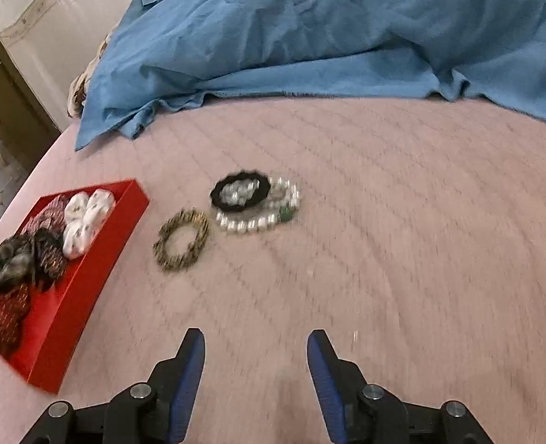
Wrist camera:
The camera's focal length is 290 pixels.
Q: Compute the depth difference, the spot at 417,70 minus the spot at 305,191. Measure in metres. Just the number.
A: 0.103
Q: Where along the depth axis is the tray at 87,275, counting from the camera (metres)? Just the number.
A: 0.221
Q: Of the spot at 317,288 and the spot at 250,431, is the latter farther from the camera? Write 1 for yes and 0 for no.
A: 0
